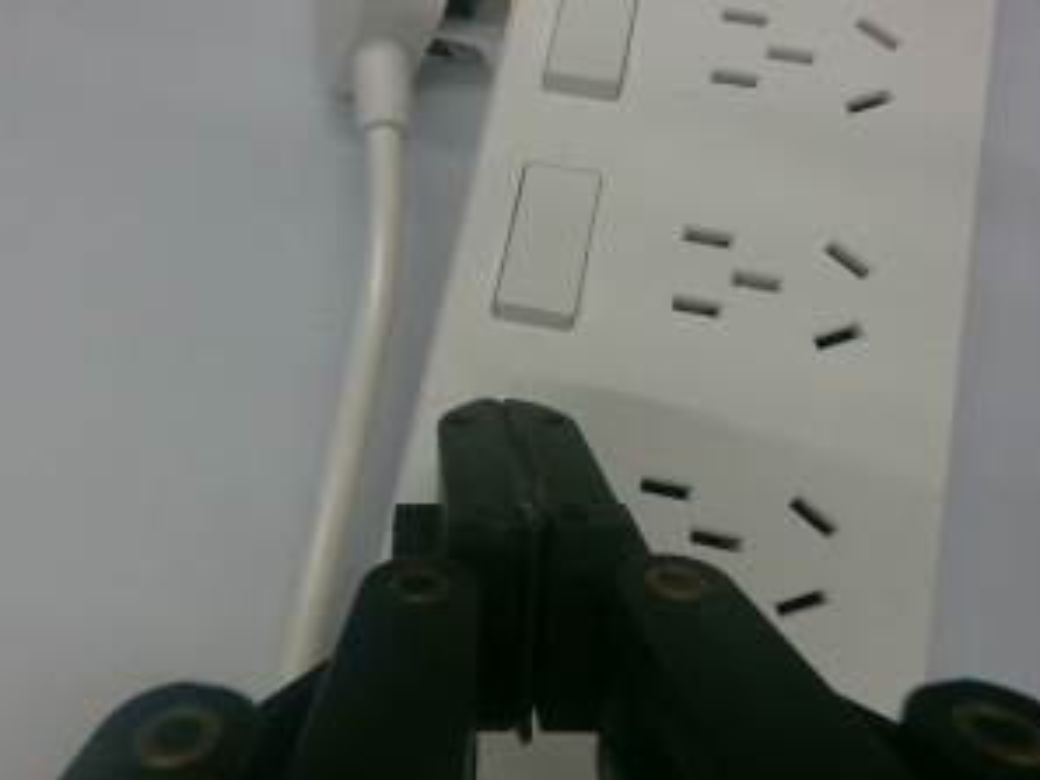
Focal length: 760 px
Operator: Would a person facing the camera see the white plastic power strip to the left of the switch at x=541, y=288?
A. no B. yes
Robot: B
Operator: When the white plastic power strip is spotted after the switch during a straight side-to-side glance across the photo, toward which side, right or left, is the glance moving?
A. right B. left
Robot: A
